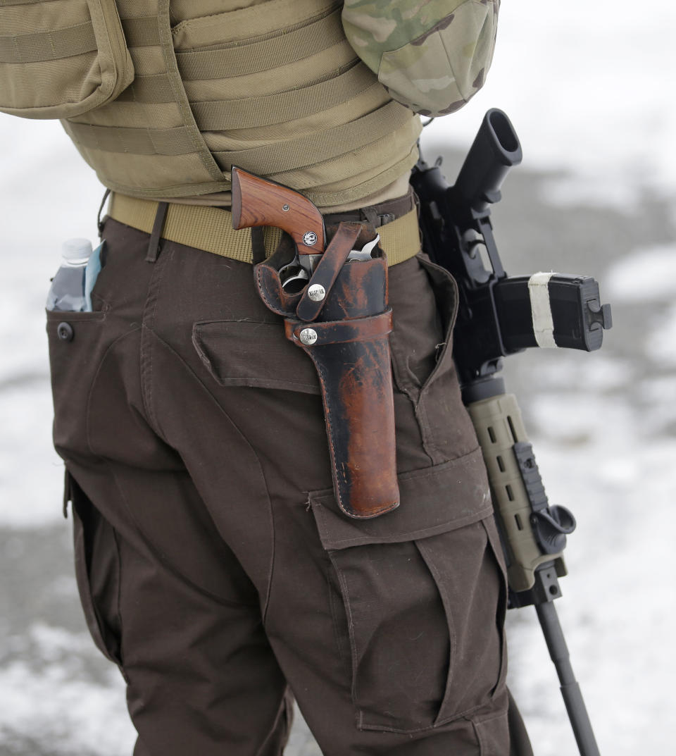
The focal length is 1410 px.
Give me the depth of the spot at pixel (380, 204).
Answer: Approx. 131 cm.
what is distance of the plastic water bottle to the camera
Answer: Approx. 135 cm.
distance from camera to the white tape on magazine?
Answer: Approx. 143 cm.
The plastic water bottle seen at (70, 277) is how far from the belt loop seen at (157, 231)?
Answer: Approx. 11 cm.
